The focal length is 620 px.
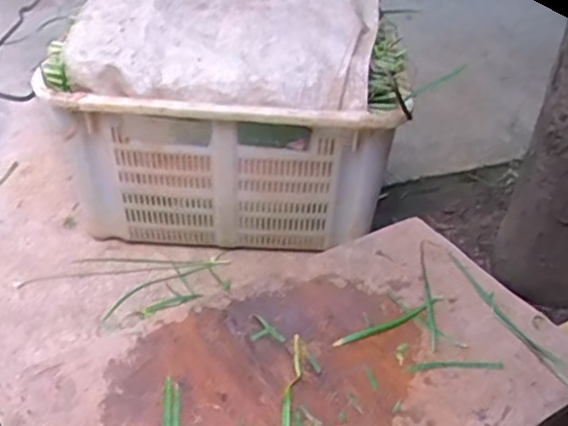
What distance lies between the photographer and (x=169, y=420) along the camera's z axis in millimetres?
658

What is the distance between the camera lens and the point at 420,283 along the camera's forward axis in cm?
84.2

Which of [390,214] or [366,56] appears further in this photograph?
[390,214]

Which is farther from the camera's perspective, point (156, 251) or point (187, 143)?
point (156, 251)

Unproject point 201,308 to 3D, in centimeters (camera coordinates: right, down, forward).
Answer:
(-10.5, 12.1, 78.2)

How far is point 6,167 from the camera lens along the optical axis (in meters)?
1.46

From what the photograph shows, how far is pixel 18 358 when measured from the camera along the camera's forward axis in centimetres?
106.7

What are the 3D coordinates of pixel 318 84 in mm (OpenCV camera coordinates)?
(57, -216, 1034)

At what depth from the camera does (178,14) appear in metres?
1.10

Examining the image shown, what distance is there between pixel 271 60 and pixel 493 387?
0.62 m

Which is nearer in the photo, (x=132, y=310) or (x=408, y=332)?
(x=408, y=332)

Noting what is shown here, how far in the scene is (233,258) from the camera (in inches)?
49.46

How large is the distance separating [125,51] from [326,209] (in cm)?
47.2

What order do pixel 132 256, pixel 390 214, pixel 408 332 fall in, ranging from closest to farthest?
pixel 408 332 → pixel 132 256 → pixel 390 214

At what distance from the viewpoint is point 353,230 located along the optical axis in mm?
1271

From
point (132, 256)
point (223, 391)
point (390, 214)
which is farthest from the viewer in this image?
point (390, 214)

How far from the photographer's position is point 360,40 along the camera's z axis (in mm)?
1057

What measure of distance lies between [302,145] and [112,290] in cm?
46.1

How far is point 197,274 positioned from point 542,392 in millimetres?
712

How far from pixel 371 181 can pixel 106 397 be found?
2.195 ft

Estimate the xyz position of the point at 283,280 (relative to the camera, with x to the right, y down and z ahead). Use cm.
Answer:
(-0.1, 9.1, 82.7)

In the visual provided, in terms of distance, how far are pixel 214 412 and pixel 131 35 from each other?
0.66 m

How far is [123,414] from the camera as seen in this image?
66.1 cm
